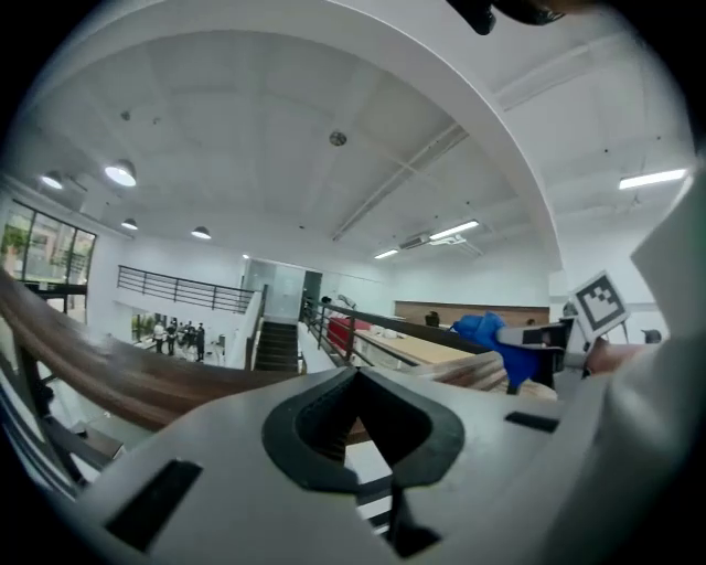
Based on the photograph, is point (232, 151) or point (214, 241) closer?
point (232, 151)

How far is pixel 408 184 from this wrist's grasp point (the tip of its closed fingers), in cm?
362.7

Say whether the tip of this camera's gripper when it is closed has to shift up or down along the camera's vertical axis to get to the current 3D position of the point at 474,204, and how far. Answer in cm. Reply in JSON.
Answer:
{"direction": "up", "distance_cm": 172.7}

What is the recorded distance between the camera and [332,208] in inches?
173.35

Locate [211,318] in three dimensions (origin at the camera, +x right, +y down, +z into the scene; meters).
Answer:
(-4.929, 1.197, 4.598)

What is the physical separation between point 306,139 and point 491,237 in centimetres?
479.0

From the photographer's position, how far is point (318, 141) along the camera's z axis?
228.9 cm

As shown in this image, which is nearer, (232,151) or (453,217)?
(232,151)

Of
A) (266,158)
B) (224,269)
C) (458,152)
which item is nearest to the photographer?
(458,152)

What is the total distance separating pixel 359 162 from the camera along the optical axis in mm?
2701

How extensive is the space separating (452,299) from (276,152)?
572.3 cm

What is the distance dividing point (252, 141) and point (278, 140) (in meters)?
0.54

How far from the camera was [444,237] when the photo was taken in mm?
3625

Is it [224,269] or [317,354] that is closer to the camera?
[317,354]

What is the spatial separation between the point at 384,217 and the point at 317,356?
12.396 ft

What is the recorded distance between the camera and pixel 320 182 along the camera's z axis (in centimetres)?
338.6

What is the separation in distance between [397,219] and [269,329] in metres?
5.25

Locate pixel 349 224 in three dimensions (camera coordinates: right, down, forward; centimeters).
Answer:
(-18.4, -181.4, 493.9)

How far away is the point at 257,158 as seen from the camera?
2.62 metres

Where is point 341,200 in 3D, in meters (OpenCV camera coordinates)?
(-0.353, -2.143, 4.005)

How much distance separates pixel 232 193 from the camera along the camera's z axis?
3.77m

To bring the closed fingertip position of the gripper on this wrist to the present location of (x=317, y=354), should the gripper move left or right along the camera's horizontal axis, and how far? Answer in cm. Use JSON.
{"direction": "left", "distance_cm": 70.1}

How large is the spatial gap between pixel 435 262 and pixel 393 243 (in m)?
1.63

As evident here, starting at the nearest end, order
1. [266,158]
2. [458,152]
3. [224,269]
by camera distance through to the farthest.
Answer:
1. [458,152]
2. [266,158]
3. [224,269]

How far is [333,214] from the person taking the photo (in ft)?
15.64

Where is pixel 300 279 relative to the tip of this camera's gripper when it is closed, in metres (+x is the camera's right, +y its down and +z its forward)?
(-2.599, -0.232, 7.570)

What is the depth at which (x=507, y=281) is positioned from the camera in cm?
315.4
